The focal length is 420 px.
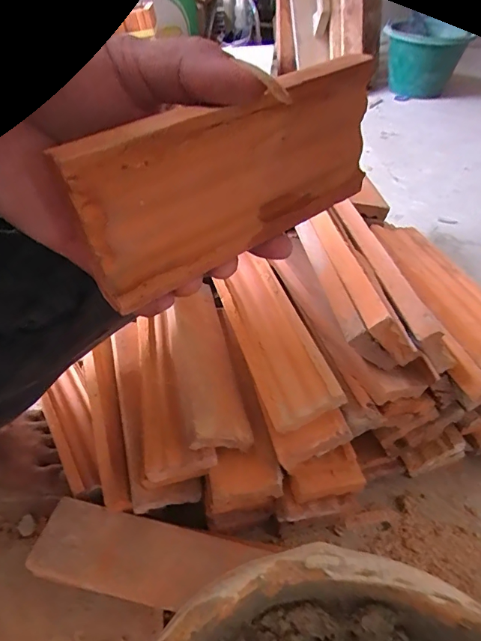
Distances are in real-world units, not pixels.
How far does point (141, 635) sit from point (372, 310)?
34.4 cm

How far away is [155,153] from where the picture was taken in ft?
0.470

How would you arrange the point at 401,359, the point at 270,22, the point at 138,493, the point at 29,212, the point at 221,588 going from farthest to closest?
the point at 270,22, the point at 138,493, the point at 401,359, the point at 221,588, the point at 29,212

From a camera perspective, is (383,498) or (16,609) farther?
(383,498)

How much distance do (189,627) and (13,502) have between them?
29.2 centimetres

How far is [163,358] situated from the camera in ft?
1.427

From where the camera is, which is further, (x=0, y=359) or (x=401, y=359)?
(x=401, y=359)

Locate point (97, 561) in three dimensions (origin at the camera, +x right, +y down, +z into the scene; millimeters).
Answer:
(-122, 205, 358)

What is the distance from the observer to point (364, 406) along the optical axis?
1.141 feet

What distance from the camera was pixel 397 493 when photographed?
18.39 inches

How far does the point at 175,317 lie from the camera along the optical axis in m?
0.441

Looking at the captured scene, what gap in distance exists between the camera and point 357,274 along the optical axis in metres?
0.327

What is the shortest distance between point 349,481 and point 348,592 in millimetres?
98

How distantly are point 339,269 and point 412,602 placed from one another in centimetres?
23.6

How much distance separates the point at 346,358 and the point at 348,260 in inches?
3.33

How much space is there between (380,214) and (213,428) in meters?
0.322

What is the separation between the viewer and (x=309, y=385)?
34.4cm

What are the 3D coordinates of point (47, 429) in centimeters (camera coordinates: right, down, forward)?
(-22.8, 12.9, 49.8)

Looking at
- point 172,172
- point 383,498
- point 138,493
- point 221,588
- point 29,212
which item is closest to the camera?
point 172,172

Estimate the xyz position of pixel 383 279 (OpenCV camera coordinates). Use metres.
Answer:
(0.123, -0.035, 0.362)

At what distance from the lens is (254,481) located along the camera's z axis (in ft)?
1.165

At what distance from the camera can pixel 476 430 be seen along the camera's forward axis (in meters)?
0.449

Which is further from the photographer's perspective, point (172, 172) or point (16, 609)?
point (16, 609)
